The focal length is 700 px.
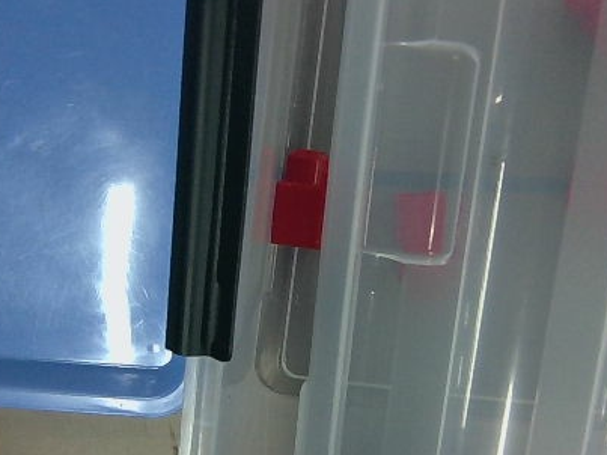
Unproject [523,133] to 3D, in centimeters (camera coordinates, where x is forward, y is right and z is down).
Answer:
(44.7, 13.7, -5.8)

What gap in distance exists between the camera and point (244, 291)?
0.895 feet

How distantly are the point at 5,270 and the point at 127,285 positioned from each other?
80 mm

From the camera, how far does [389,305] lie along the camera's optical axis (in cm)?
45.7

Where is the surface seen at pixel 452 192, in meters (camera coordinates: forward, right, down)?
(0.451, 0.094, -0.022)

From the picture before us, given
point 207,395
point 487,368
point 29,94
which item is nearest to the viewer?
point 207,395

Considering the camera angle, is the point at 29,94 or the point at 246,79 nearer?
the point at 246,79

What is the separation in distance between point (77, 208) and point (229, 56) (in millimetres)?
225

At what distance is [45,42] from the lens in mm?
432

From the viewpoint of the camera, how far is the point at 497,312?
460mm

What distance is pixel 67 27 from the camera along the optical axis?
0.43 meters

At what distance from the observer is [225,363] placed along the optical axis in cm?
27.7

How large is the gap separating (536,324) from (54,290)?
0.32 m

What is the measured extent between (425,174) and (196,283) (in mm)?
225

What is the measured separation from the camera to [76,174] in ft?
1.45

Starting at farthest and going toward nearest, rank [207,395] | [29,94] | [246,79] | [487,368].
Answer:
[487,368] > [29,94] > [207,395] > [246,79]

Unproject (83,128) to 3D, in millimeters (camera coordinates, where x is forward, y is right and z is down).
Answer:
(438, -138, -62)

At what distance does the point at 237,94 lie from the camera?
259 mm

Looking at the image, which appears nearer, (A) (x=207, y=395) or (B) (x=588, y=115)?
(A) (x=207, y=395)

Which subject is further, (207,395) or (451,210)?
(451,210)

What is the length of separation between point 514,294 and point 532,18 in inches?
6.71

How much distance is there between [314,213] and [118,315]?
149 mm

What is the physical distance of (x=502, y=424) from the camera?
468 mm
